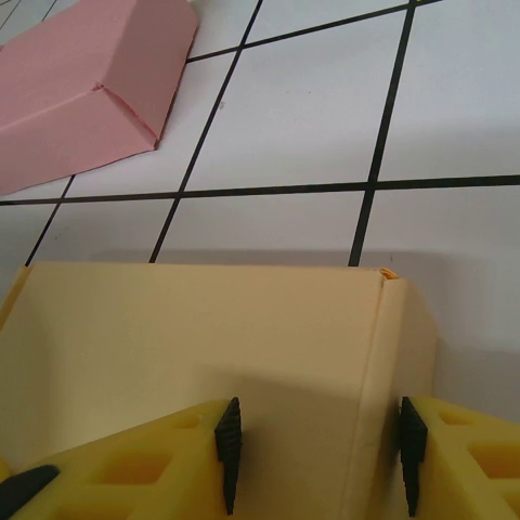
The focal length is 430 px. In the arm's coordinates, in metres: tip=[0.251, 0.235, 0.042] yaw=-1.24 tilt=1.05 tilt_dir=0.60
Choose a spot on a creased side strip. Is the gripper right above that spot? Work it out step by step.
Creased side strip: pixel (393, 358)
Spot straight below the gripper: (321, 422)
Offset right in the picture ≈ 0.018 m
Offset up in the picture ≈ 0.011 m
Picture right, in the arm's axes = (cos(yaw), sin(yaw)) = (cos(-1.24), sin(-1.24)) = (0.325, -0.946)
Picture up, in the arm's axes = (-sin(yaw), cos(yaw)) = (0.946, 0.325)
Move = offset right * picture right + offset up * picture up = 0.018 * (0.325, -0.946) + 0.011 * (0.946, 0.325) = (0.016, -0.013) m
New position = tip + move = (0.251, 0.235) + (0.016, -0.013) = (0.267, 0.222) m
Length of the move = sqrt(0.016^2 + (-0.013)^2) = 0.021 m
Lined up (within 0.02 m)? 0.021 >= 0.02, so no
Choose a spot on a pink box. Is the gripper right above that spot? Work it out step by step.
Pink box: pixel (74, 93)
Spot straight below the gripper: (321, 422)
Offset right in the picture ≈ -0.125 m
Offset up in the picture ≈ 0.163 m
Picture right, in the arm's axes = (cos(yaw), sin(yaw)) = (cos(-1.24), sin(-1.24)) = (0.325, -0.946)
Picture up, in the arm's axes = (-sin(yaw), cos(yaw)) = (0.946, 0.325)
Move = offset right * picture right + offset up * picture up = -0.125 * (0.325, -0.946) + 0.163 * (0.946, 0.325) = (0.114, 0.171) m
New position = tip + move = (0.251, 0.235) + (0.114, 0.171) = (0.365, 0.406) m
Length of the move = sqrt(0.114^2 + 0.171^2) = 0.206 m
Lined up (within 0.02 m)? 0.206 >= 0.02, so no
